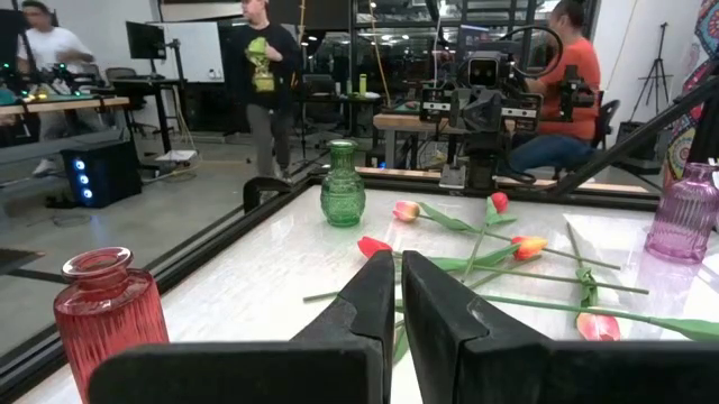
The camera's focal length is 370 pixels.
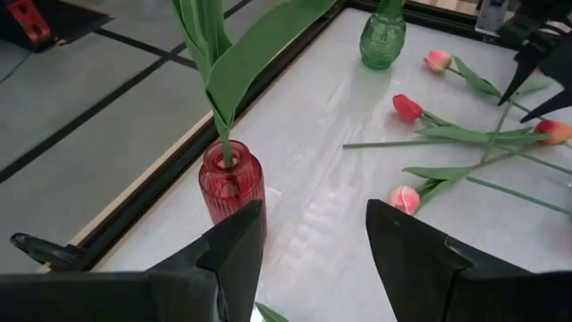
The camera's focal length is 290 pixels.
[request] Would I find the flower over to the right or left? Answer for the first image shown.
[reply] right
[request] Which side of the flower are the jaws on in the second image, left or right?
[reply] left
